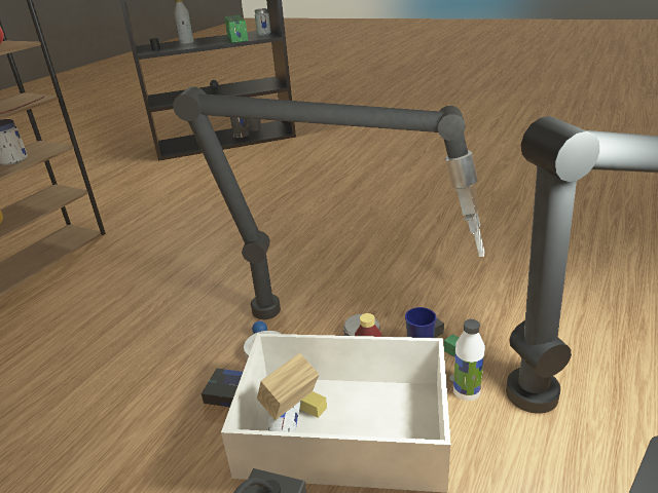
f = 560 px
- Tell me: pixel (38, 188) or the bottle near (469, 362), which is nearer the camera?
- the bottle near (469, 362)
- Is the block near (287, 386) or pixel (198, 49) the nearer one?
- the block near (287, 386)
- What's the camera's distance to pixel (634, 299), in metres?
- 1.36 meters
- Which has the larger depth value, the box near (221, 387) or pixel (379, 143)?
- pixel (379, 143)
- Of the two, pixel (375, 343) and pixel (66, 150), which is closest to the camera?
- pixel (375, 343)
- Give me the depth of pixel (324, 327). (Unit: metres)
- 1.35 meters
